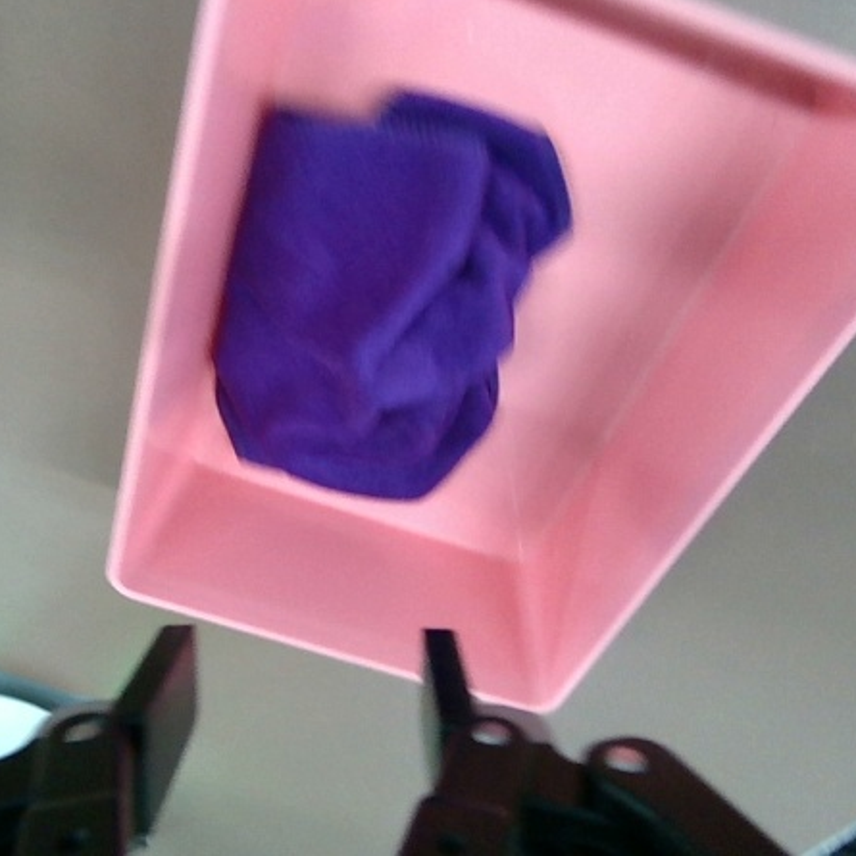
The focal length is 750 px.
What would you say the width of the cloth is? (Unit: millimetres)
142 millimeters
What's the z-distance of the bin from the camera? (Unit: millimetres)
423 millimeters
